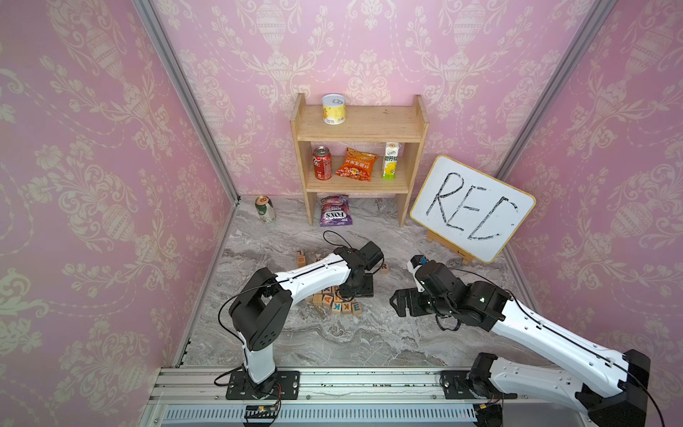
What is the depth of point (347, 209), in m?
1.16
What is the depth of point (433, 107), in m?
0.93
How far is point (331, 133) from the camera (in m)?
0.81
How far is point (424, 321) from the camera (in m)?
0.87
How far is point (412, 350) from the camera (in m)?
0.82
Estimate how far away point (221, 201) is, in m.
1.16
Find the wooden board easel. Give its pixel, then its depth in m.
(466, 257), 0.972 m
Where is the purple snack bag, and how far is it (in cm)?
(335, 210), 112.8 cm
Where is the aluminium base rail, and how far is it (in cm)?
(452, 393), 73.8 cm
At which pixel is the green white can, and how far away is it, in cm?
(265, 207), 105.7 cm
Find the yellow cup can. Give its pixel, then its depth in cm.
(333, 105), 80.9 cm
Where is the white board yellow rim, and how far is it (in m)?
(470, 214), 0.937 m
